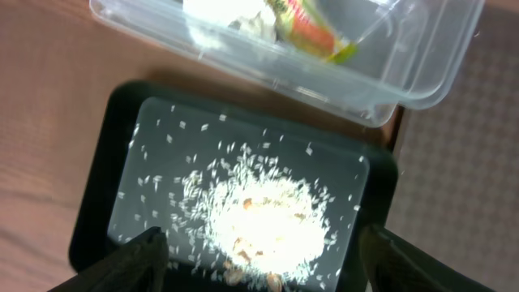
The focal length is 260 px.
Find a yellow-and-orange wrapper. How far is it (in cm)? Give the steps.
Pixel: (305, 29)
Edges: (292, 43), (321, 16)
Span in pixels = sqrt((321 - 292)^2 + (43 - 16)^2) = 40 px
Actual span: about 3.8 cm
Depth = focal length * actual span / span in pixels = 260 * 3.8 / 40 = 24.7 cm
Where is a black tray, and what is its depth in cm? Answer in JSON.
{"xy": [353, 167], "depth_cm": 27.5}
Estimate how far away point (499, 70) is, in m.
0.28
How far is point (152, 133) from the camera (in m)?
0.27
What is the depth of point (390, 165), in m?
0.24
